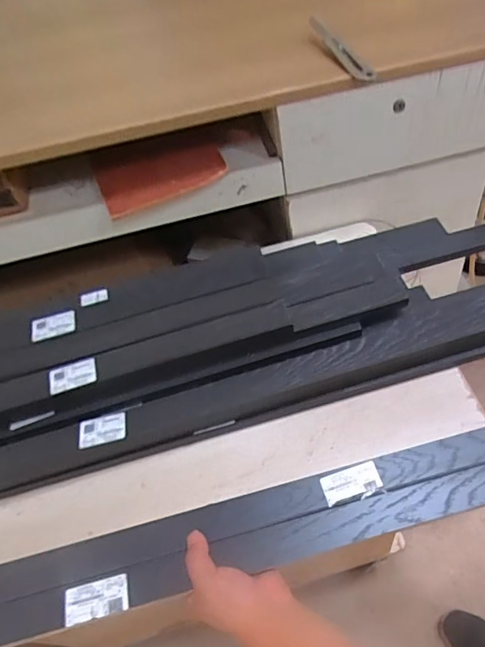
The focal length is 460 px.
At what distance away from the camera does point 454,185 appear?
0.853 m

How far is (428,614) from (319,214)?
0.889 meters

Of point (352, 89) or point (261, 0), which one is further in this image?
point (261, 0)

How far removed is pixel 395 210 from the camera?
87.4 cm

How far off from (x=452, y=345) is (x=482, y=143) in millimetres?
397

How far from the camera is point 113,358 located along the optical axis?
672mm

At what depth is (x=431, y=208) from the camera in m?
0.879

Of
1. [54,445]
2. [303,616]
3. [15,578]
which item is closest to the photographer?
[303,616]

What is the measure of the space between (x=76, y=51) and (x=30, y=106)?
0.160 metres

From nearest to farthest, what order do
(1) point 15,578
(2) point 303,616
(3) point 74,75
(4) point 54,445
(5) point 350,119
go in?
1. (2) point 303,616
2. (1) point 15,578
3. (4) point 54,445
4. (5) point 350,119
5. (3) point 74,75

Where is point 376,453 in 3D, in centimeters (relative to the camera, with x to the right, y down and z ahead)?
(18.4, 18.0, 59.7)

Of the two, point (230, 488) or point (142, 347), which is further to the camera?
point (142, 347)

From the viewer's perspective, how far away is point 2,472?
65.9cm

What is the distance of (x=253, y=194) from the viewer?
820 millimetres

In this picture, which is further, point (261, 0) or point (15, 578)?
point (261, 0)

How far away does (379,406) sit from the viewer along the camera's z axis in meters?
0.641

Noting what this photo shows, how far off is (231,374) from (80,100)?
0.468 meters

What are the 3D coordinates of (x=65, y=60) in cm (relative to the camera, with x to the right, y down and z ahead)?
(-27.1, -40.6, 87.4)

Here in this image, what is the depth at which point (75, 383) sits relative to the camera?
65.5cm

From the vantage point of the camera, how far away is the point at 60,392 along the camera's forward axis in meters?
0.651

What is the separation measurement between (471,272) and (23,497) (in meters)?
1.299

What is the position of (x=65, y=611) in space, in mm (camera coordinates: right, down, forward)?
(-168, 279, 438)

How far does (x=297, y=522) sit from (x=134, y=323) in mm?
394
